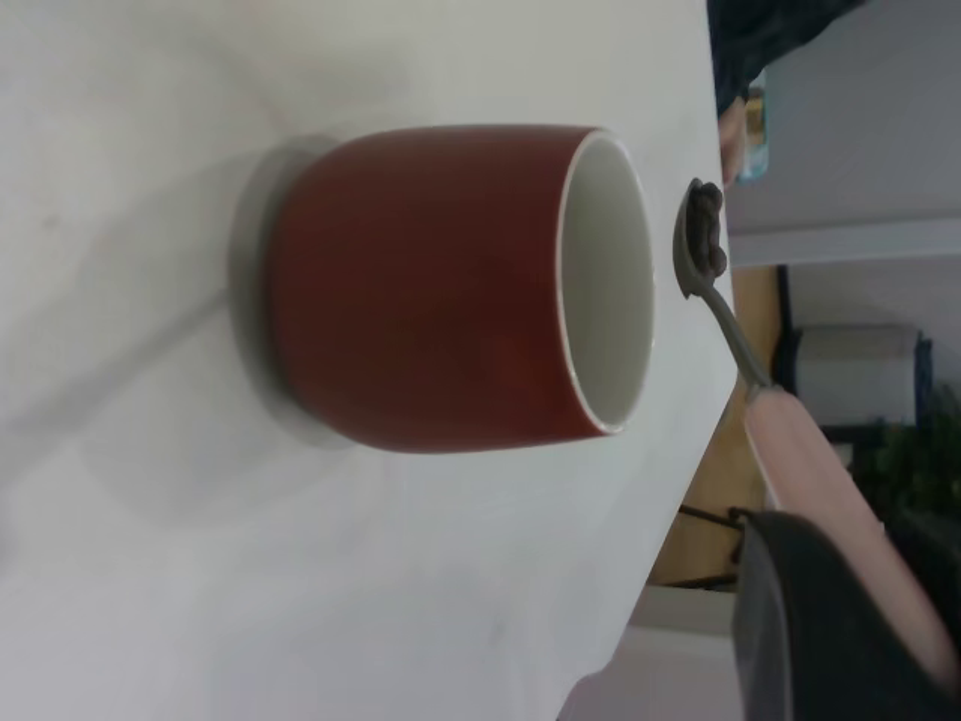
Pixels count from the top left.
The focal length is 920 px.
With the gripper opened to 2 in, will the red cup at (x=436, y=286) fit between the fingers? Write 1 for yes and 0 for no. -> 0
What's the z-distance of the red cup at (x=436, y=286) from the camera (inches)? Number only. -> 8.7
